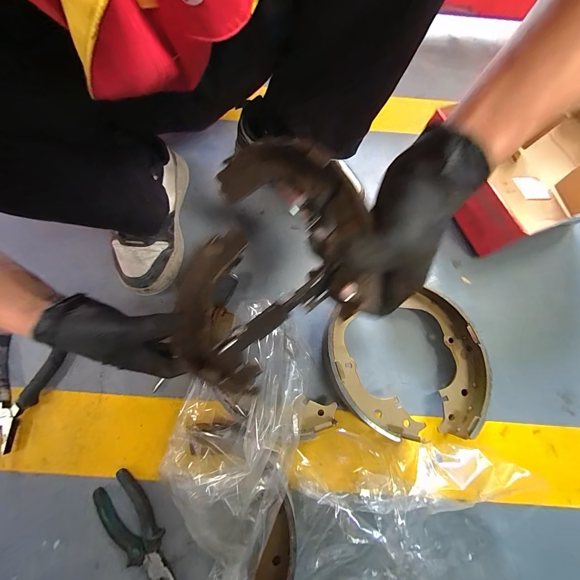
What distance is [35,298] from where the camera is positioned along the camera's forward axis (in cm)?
26.6

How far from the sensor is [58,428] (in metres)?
0.399

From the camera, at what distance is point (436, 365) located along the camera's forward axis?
0.438 metres

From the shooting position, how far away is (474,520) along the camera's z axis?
380 millimetres

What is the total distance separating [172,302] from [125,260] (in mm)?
111

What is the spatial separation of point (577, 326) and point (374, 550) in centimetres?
49.7

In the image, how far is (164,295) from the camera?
0.494 metres

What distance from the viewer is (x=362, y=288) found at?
0.683 ft

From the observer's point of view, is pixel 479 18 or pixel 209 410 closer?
pixel 209 410

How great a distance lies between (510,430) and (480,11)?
0.913 metres

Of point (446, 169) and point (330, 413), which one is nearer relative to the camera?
point (446, 169)

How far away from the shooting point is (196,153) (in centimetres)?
54.4

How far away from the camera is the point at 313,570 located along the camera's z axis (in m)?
0.348

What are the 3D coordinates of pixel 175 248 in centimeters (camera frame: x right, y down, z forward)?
(-19.4, -7.1, 45.6)

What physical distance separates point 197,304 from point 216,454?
19.2cm

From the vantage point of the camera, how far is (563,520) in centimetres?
38.7

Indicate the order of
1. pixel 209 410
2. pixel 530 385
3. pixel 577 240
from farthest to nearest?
1. pixel 577 240
2. pixel 530 385
3. pixel 209 410

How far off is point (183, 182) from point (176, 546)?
0.557 meters

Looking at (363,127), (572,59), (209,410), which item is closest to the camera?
(572,59)

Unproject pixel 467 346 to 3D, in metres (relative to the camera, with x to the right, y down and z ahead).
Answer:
(0.278, 0.088, 0.422)

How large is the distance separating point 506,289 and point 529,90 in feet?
1.375

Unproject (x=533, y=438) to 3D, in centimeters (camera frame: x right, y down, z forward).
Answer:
(37.3, 22.7, 41.3)

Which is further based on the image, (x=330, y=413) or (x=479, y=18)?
(x=479, y=18)
